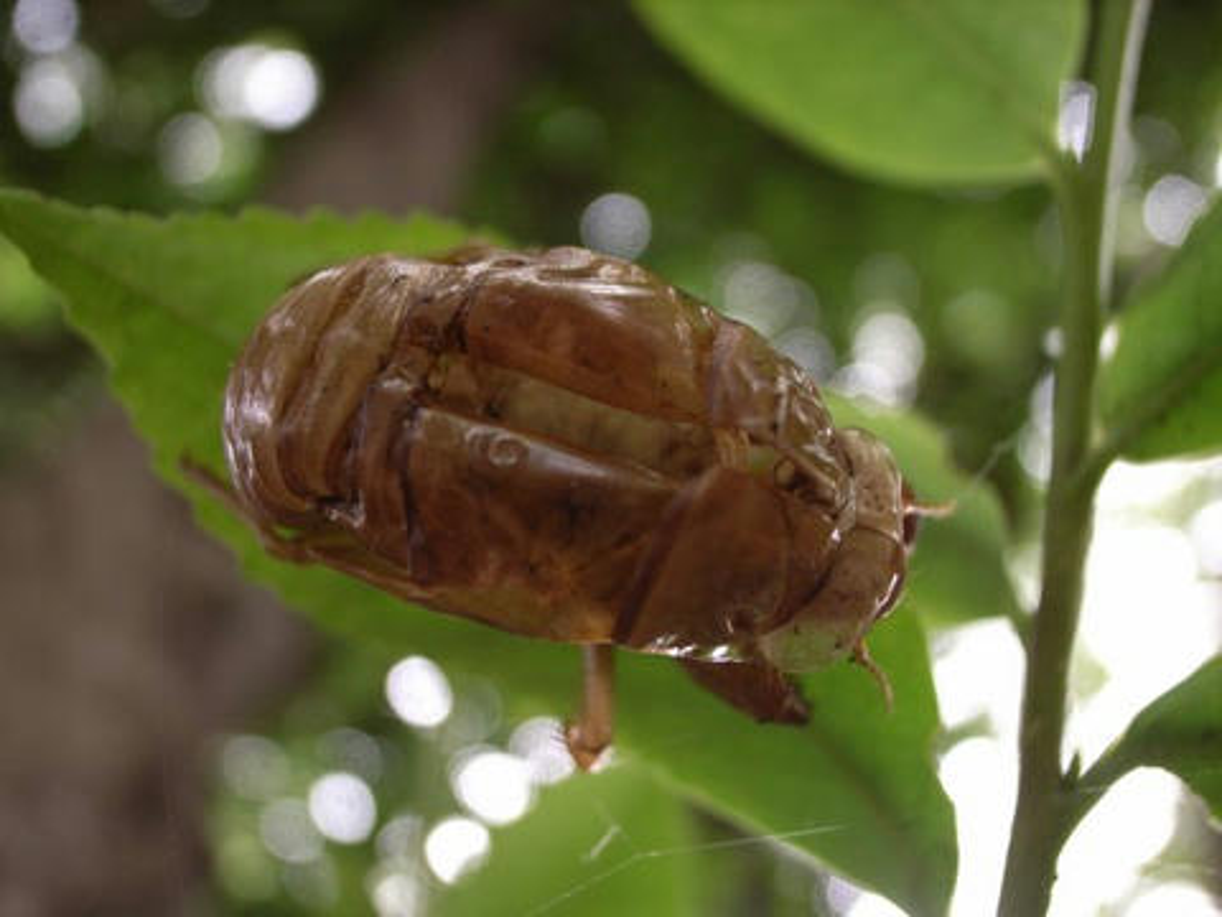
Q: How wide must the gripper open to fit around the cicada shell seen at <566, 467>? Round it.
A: 2 cm
